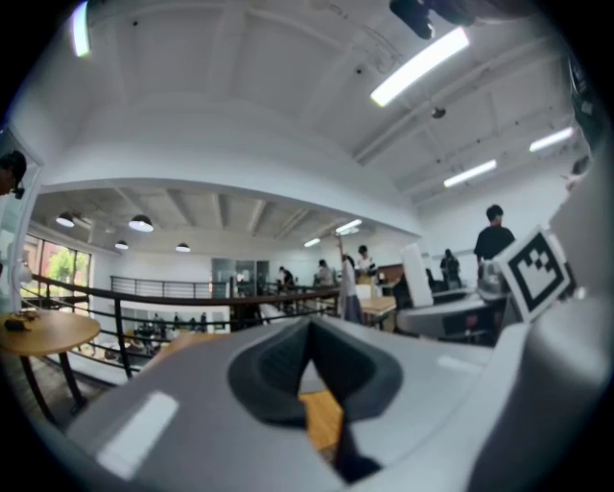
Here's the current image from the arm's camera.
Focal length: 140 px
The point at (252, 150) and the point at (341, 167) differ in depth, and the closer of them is the point at (252, 150).
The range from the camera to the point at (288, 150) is 1.8 meters.
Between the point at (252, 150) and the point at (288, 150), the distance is 0.5 meters.
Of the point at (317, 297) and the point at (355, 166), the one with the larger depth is the point at (355, 166).
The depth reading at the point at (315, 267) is 6.7 meters.
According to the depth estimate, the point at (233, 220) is 5.5 meters from the camera.
